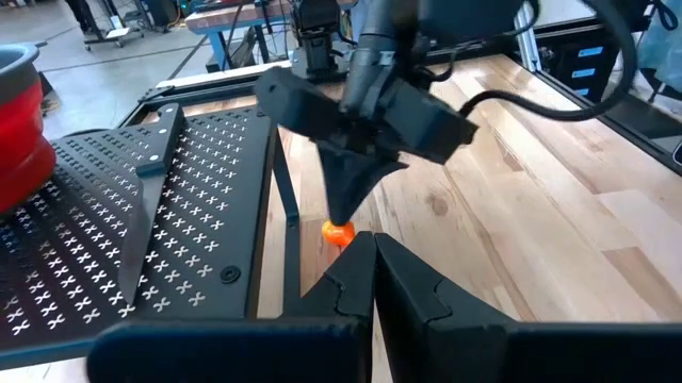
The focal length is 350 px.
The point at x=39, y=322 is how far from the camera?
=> About 141 millimetres from the camera.
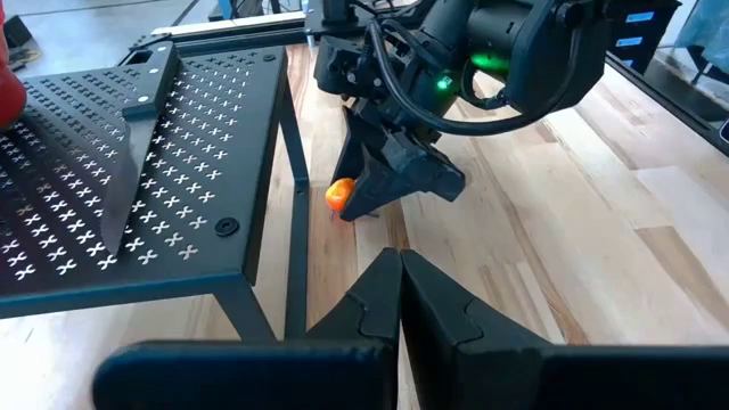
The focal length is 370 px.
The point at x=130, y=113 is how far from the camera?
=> About 205 millimetres from the camera.
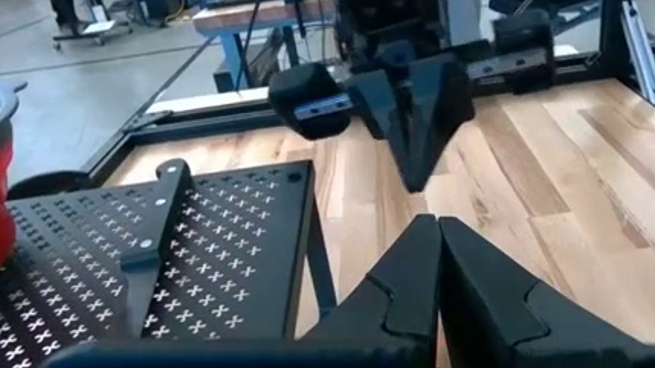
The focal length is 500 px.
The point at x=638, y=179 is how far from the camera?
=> About 459 millimetres from the camera.
